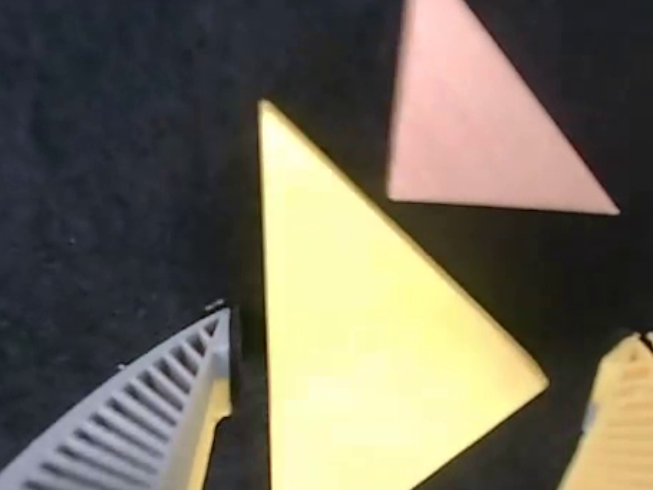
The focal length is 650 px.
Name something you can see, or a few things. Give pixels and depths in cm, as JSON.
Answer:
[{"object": "yellow triangle", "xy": [372, 370], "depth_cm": 11.4}]

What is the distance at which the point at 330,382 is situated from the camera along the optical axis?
0.115 m

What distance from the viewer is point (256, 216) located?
0.339ft

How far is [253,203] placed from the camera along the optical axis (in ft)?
0.336

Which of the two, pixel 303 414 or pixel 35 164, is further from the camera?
pixel 303 414

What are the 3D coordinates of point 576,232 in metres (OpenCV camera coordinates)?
(0.040, -0.002, 0.109)

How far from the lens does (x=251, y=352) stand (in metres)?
0.113

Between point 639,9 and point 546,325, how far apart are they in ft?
0.169

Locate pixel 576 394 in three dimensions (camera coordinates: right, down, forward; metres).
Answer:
(0.044, 0.027, 0.122)

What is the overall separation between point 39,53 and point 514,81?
6.9 cm

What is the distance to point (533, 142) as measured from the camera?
4.01 inches

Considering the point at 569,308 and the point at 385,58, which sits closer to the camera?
the point at 385,58

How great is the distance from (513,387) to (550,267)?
23 mm

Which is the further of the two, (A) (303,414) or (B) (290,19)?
(A) (303,414)

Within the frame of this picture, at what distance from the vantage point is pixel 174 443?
0.088 metres

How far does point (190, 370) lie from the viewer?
103 mm

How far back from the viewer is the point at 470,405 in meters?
0.119

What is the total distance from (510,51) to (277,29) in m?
0.033
